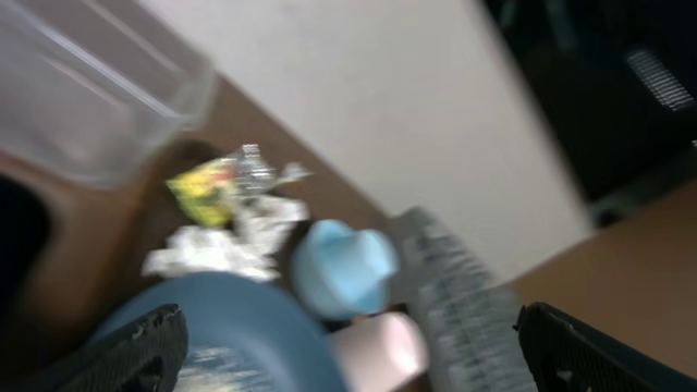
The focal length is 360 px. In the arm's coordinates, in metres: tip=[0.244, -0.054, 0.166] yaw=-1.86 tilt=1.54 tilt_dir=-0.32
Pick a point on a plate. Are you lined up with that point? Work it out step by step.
Plate: at (230, 328)
Spot straight below the gripper: below the picture
Offset right in the picture ≈ 0.051 m
Offset up in the picture ≈ 0.122 m
Picture right, in the arm's axes = (cos(yaw), sin(yaw)) = (cos(-1.86), sin(-1.86)) = (-0.285, -0.958)
Picture up, in the arm's axes = (-sin(yaw), cos(yaw)) = (0.958, -0.285)
Move = offset right × picture right + offset up × picture up = 0.051 × (-0.285, -0.958) + 0.122 × (0.958, -0.285) = (0.102, -0.084) m
Goal = tip + move = (0.244, -0.054) + (0.102, -0.084) = (0.346, -0.138) m
Distance to move = √(0.102² + (-0.084)²) = 0.132 m
Lined up (within 0.02 m)? 0.132 ≥ 0.02, so no
